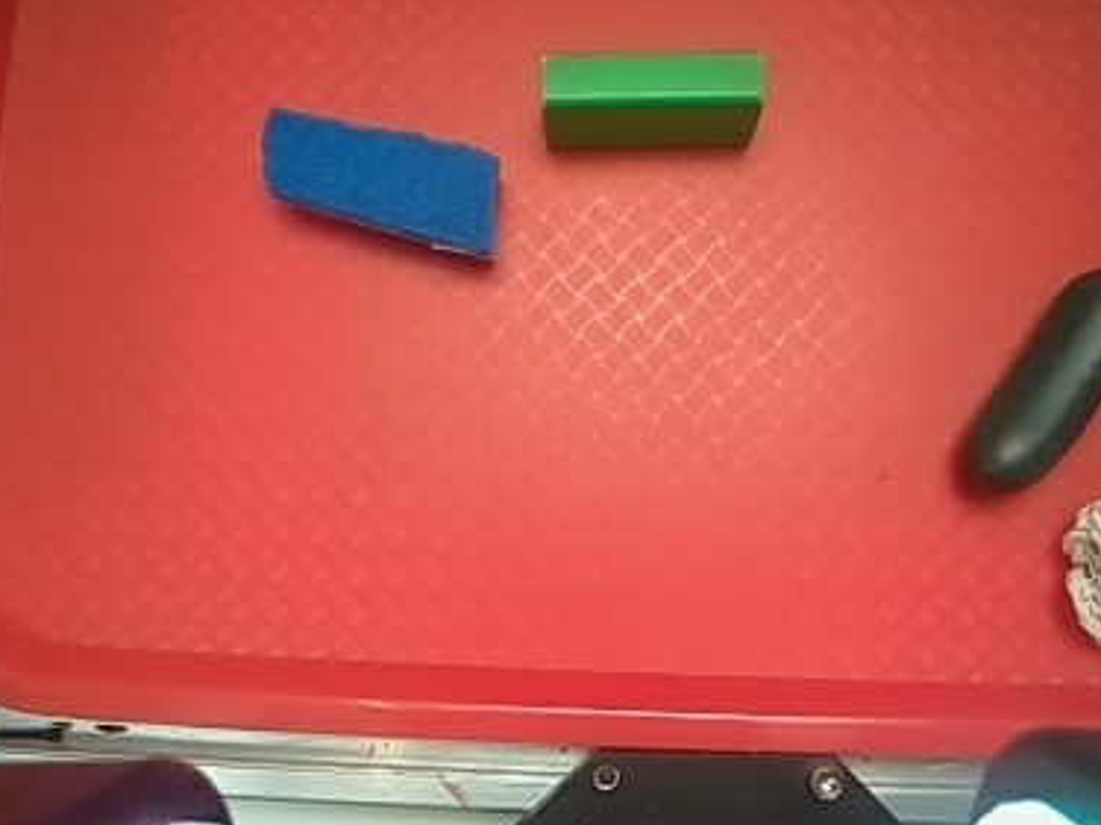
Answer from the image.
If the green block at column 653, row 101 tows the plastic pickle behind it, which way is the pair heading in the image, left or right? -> Left.
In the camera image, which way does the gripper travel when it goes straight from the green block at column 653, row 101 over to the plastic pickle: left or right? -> Right.
